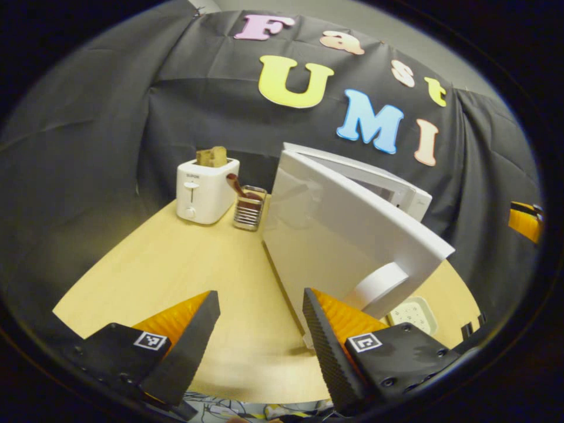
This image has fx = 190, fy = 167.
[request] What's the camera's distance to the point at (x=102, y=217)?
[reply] Approx. 19.6 inches
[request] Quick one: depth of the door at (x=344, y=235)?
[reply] Approx. 8.0 inches
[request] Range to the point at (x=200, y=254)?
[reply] Approx. 14.8 inches
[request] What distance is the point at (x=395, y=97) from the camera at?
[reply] Approx. 27.1 inches
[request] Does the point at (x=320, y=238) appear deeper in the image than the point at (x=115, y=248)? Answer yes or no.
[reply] No
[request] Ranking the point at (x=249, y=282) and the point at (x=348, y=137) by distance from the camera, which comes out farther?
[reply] The point at (x=348, y=137)
